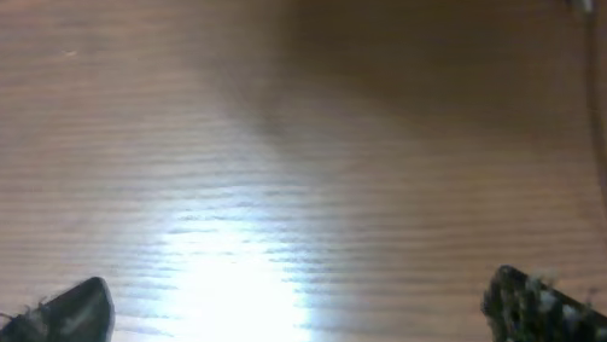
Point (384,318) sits 19 cm from the camera.
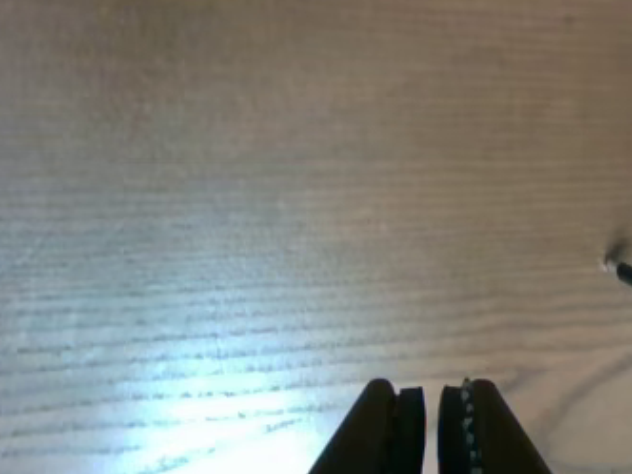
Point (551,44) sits 25 cm from the camera.
